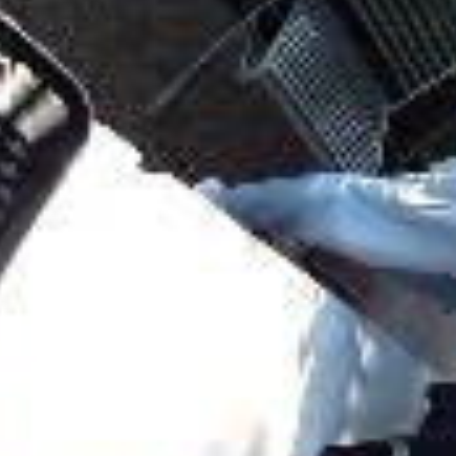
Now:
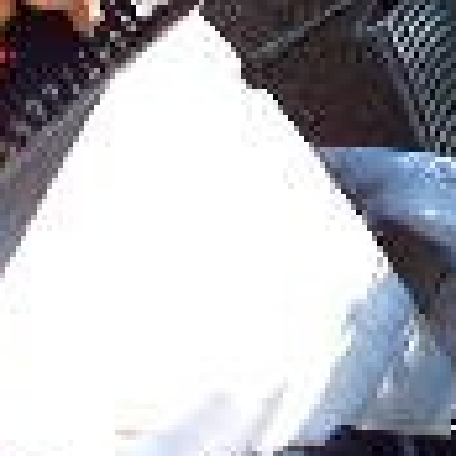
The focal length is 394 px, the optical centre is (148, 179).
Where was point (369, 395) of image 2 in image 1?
[341, 411]
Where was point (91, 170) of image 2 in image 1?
[17, 310]
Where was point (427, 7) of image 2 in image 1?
[302, 28]
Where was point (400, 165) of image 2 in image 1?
[311, 195]
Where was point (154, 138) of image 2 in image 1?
[71, 258]
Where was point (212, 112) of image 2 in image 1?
[122, 213]
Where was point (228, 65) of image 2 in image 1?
[126, 160]
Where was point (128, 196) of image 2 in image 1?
[61, 323]
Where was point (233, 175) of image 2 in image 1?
[157, 268]
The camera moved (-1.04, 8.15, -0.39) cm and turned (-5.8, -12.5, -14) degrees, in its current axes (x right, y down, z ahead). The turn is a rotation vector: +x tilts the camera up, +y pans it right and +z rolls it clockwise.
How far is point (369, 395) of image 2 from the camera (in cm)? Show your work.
In image 1: (341, 411)
Lens distortion: too large to triangulate
Estimated depth ≈ 63.8 cm
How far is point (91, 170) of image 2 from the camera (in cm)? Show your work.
In image 1: (17, 310)
Lens distortion: too large to triangulate
Estimated depth ≈ 44.3 cm
